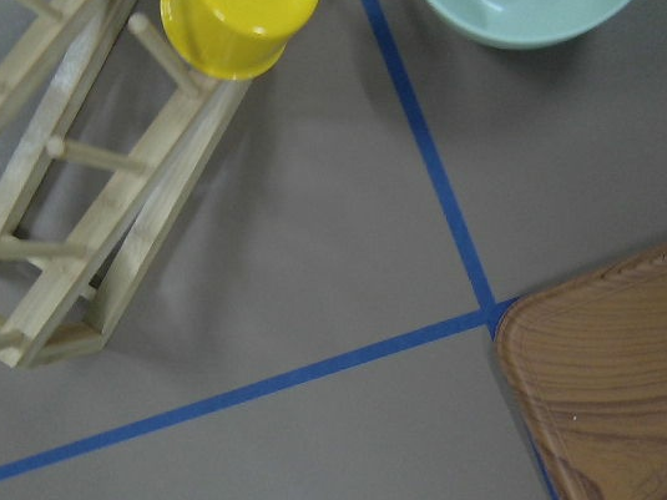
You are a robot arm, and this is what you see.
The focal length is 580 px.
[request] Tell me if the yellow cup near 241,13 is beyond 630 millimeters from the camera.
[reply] No.
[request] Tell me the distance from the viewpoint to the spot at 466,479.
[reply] I'd estimate 362 millimeters.
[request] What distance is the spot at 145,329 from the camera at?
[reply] Looks like 391 millimeters.
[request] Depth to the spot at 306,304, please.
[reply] Roughly 377 millimeters.
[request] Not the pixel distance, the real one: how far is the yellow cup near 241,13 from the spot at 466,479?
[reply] 298 millimeters
